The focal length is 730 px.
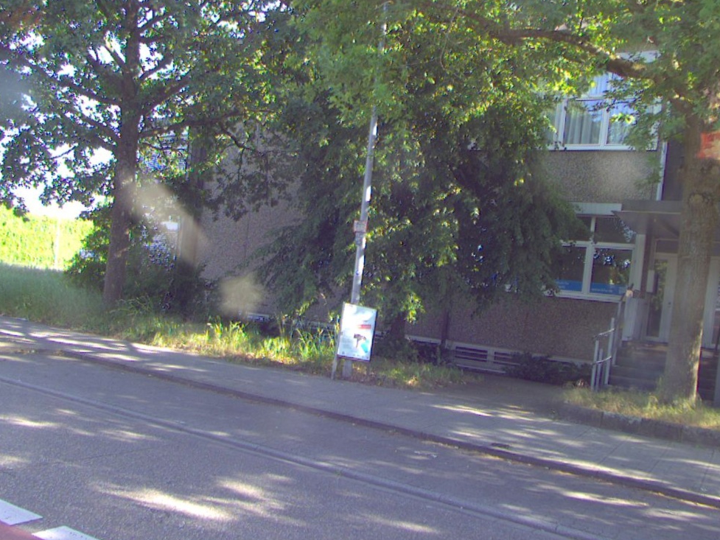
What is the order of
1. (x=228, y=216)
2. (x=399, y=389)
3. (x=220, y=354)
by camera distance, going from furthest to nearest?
(x=228, y=216) → (x=220, y=354) → (x=399, y=389)

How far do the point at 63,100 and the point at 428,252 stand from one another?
8217mm

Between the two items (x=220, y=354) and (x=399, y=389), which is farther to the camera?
(x=220, y=354)

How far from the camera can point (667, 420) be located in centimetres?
1002

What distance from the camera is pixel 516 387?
15157 mm

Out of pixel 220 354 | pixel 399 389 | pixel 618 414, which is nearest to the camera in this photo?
pixel 618 414

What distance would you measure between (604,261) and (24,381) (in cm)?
1769

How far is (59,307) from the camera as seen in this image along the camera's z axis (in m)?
15.6

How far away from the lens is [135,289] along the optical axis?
57.3 ft

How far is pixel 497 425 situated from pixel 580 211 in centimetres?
814

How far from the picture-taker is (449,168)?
14.9m

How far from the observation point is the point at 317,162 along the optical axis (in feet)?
49.0

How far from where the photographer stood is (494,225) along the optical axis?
14988 mm

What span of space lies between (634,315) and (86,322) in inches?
457

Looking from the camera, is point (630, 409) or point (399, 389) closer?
point (630, 409)

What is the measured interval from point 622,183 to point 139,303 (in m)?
12.5

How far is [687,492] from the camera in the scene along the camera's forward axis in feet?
23.7

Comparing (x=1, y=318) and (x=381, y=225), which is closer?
(x=381, y=225)

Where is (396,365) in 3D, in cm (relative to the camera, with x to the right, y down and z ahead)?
(73, 186, 1451)

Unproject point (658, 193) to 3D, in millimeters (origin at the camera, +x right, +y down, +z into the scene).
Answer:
(7387, -1806, 18552)

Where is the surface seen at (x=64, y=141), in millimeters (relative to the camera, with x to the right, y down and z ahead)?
(-6638, -2775, 16162)

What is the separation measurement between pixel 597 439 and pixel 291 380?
4635 millimetres

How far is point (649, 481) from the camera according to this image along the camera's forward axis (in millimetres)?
7504
